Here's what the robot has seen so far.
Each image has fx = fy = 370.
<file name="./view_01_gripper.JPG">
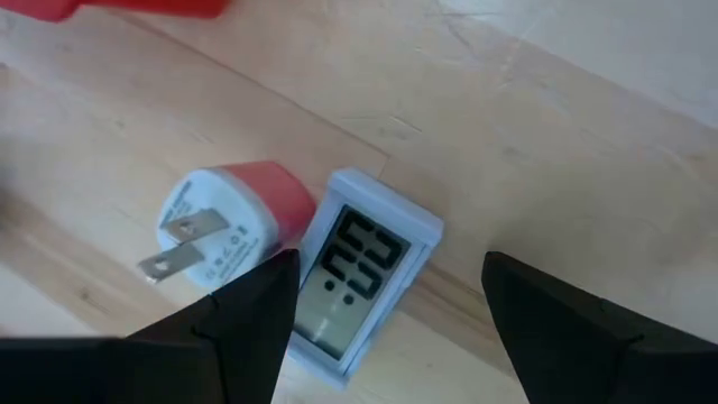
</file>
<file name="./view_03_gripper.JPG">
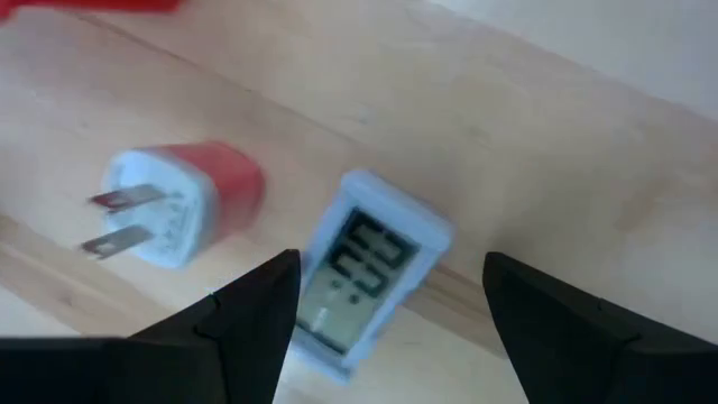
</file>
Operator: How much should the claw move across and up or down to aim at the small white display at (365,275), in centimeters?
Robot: left: 0.9 cm; down: 0.2 cm
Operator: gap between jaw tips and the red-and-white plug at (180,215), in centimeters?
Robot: 6.1 cm
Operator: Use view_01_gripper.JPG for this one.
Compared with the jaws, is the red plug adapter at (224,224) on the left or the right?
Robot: left
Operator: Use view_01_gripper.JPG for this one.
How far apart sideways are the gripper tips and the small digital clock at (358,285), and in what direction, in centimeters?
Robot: left: 1.1 cm
